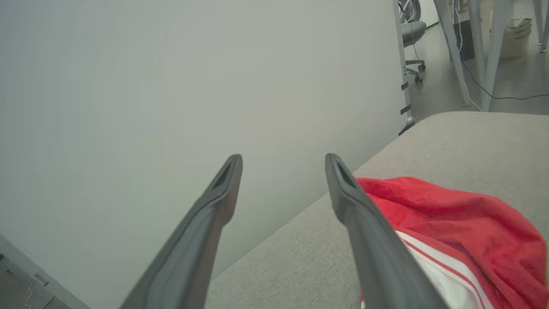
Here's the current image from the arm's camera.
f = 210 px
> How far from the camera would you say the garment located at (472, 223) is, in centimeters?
approx. 21.6 cm
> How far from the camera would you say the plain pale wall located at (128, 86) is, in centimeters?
approx. 41.8 cm
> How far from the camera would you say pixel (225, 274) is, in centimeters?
approx. 36.8 cm
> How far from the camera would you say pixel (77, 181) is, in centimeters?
approx. 41.8 cm
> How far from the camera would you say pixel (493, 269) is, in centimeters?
approx. 17.5 cm
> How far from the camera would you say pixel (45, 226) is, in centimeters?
approx. 40.9 cm
